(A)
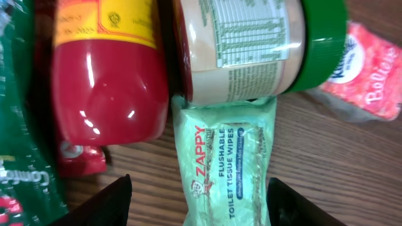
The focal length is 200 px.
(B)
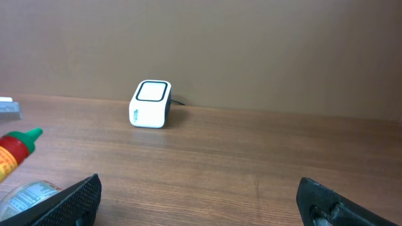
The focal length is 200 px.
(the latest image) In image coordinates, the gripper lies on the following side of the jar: right.
